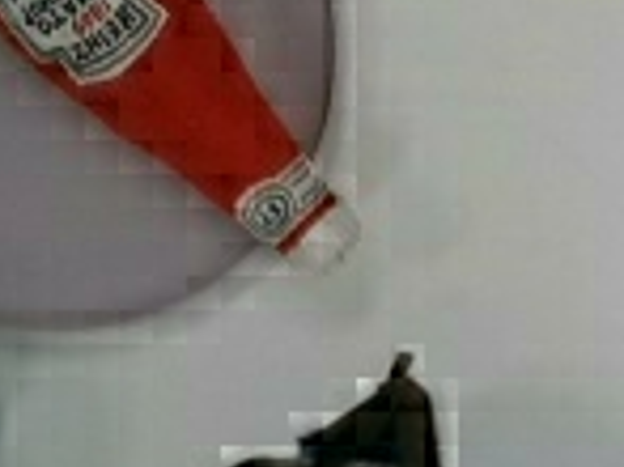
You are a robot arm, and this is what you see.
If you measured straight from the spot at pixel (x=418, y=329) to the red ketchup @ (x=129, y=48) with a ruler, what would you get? 16.7 centimetres
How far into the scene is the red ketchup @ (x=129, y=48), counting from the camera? 50.4 centimetres
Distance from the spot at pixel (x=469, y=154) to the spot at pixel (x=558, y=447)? 13.0 centimetres
